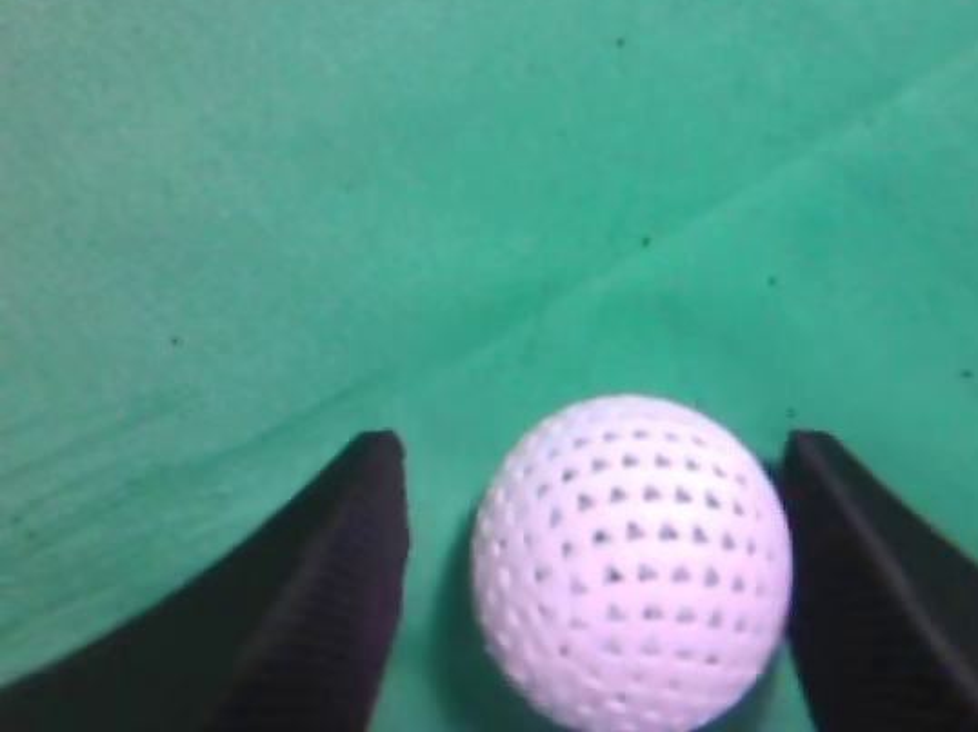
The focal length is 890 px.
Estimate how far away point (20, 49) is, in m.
0.132
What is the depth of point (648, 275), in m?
0.138
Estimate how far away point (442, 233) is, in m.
0.136
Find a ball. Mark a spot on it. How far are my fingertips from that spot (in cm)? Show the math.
Where the fingertips would meet: pixel (598, 501), depth ≈ 12.0 cm
Ball: pixel (635, 558), depth ≈ 9.8 cm
Forward = object depth - fingertip depth = 9.8 - 12.0 = -2.2 cm
Right of the fingertips ≈ 0.4 cm
Down from the fingertips ≈ 0.0 cm
Total distance = sqrt(forward^2 + right^2 + down^2) = sqrt((-2.2)^2 + 0.4^2 + 0.0^2) = 2.2 cm
